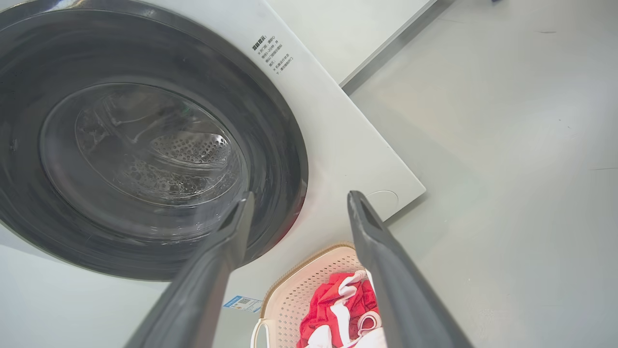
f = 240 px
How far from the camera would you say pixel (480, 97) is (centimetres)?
58.9 cm

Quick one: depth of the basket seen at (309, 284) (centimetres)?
53.8 cm

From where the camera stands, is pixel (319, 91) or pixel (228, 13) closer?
pixel (228, 13)

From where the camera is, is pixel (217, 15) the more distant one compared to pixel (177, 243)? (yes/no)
no

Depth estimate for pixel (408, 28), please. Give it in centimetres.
89.9 cm

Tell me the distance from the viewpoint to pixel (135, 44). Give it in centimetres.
26.5 cm

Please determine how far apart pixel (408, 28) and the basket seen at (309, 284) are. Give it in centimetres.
99.0 cm

